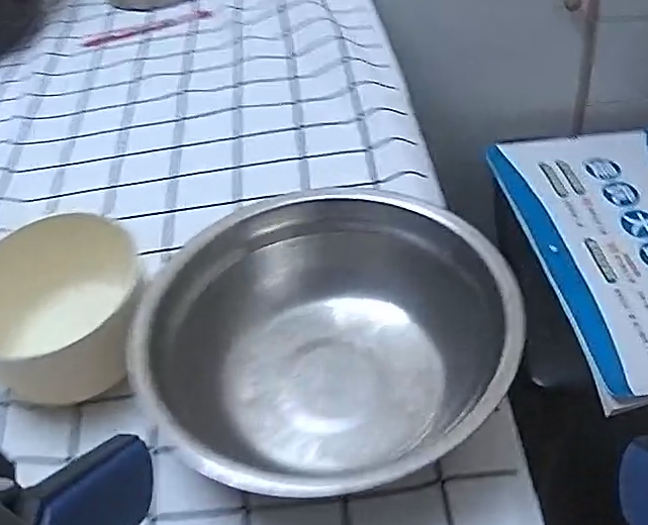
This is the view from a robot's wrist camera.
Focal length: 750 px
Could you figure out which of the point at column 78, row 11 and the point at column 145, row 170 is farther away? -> The point at column 78, row 11
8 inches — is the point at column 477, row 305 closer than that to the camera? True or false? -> False
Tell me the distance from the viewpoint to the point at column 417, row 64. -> 36.5 inches
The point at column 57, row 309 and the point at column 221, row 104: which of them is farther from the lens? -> The point at column 221, row 104
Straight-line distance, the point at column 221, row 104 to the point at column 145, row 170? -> 3.7 inches
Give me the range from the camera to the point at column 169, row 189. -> 20.7 inches
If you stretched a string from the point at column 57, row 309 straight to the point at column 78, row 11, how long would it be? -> 18.5 inches
